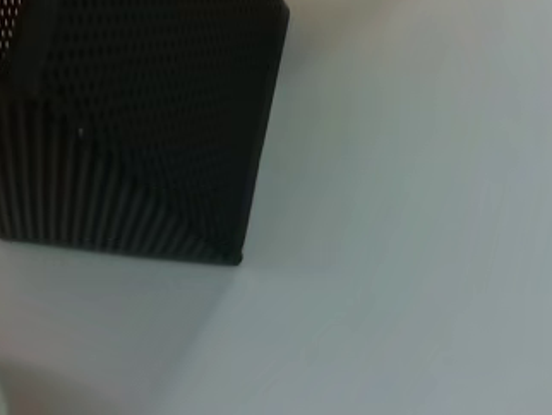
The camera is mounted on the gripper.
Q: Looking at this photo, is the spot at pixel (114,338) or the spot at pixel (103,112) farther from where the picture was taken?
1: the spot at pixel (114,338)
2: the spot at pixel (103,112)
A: 1
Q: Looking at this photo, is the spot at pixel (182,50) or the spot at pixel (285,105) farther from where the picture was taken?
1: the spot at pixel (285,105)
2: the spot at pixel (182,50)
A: 1
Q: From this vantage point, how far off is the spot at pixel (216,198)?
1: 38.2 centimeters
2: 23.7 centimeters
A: 2
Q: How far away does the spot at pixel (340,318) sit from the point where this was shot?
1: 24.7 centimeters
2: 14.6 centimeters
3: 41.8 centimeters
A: 1
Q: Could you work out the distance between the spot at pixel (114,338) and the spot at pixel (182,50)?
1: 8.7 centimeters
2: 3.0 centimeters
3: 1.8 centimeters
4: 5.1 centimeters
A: 1
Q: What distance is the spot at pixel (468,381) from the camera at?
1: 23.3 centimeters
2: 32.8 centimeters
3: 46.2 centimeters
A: 1
